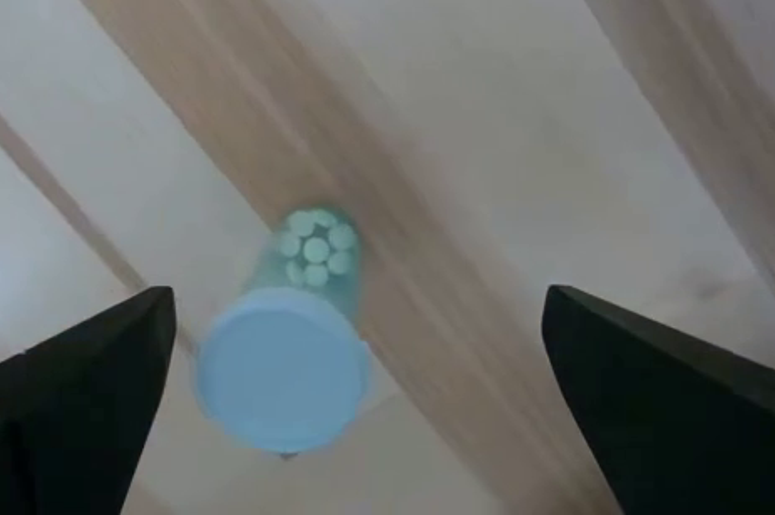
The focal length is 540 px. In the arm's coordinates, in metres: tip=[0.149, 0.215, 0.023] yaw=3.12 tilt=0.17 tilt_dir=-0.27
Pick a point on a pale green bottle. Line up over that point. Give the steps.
Pale green bottle: pixel (290, 350)
Where the gripper would land: (361, 307)
Error right in the image ~ -0.009 m
Error up in the image ~ 0.008 m (measured parallel to the ground, though from here the point appears below the landing spot)
Image right, in the arm's axes = (cos(yaw), sin(yaw)) = (cos(3.12), sin(3.12)) = (-1.000, 0.022)
Image up, in the arm's axes = (-sin(yaw), cos(yaw)) = (-0.022, -1.000)
Move = error right * image right + error up * image up = -0.009 * (-1.000, 0.022) + 0.008 * (-0.022, -1.000) = (0.009, -0.008) m
Target = tip + move = (0.149, 0.215) + (0.009, -0.008) = (0.158, 0.207) m
Distance to move = sqrt(0.009**2 + (-0.008)**2) = 0.012 m
Lined up before moving (within 0.02 m)? 0.012 < 0.02, so yes
